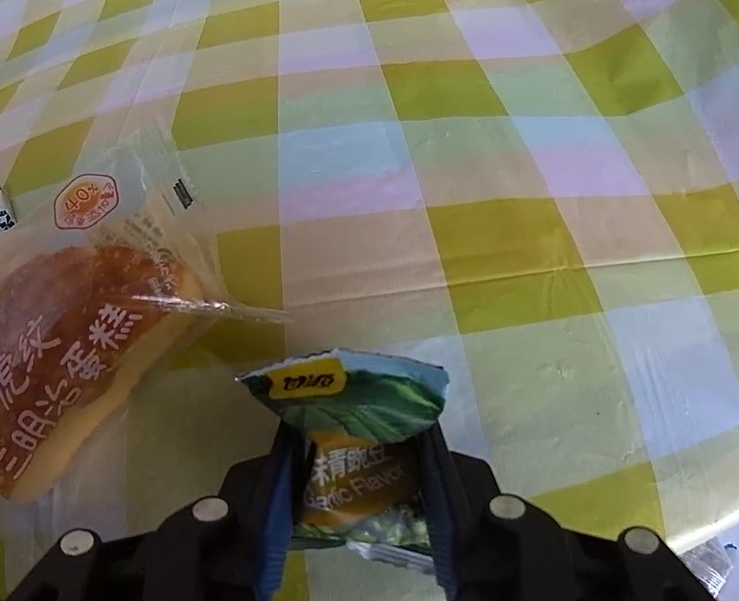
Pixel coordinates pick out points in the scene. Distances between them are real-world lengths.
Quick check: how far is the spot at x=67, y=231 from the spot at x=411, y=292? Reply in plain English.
Close to 11 centimeters.
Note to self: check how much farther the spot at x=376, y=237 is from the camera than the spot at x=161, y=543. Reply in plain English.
It's 10 centimeters farther away.
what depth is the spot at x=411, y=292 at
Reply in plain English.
About 15 centimeters from the camera.
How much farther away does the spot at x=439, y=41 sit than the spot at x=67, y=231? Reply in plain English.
14 centimeters farther.
